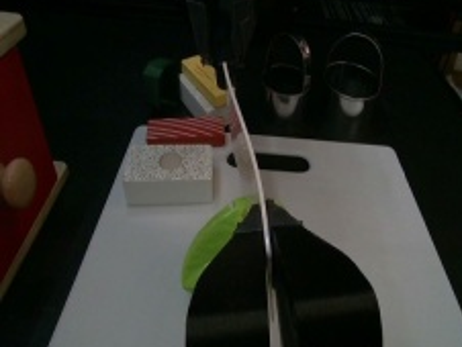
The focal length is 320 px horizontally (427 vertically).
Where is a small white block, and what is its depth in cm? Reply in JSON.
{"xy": [154, 174], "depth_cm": 27.9}
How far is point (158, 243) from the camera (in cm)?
26.2
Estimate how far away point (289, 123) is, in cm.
39.2
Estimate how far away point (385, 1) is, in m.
0.686
